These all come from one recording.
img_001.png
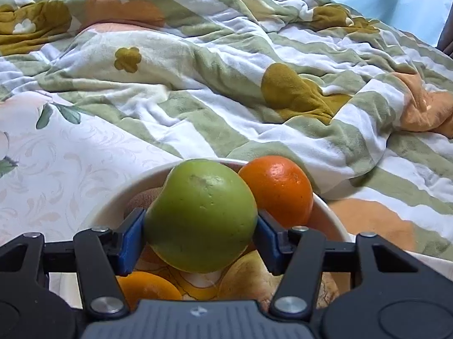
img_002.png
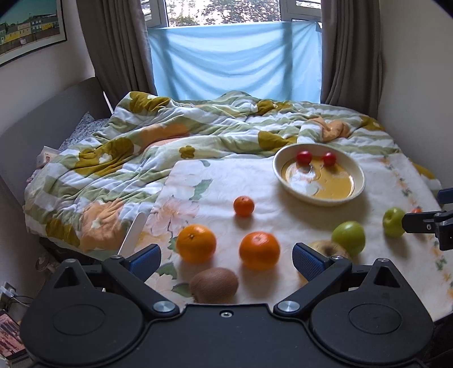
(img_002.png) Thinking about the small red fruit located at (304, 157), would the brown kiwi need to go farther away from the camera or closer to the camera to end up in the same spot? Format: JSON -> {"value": "farther"}
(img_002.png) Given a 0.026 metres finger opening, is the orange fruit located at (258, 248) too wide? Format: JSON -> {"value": true}
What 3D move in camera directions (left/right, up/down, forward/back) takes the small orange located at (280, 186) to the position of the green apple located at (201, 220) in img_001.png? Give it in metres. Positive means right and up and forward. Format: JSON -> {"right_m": -0.050, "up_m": 0.000, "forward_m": -0.077}
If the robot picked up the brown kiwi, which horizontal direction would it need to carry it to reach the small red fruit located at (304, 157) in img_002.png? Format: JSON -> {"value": "right"}
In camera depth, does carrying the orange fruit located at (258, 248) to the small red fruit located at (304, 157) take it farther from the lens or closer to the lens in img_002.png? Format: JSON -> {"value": "farther"}
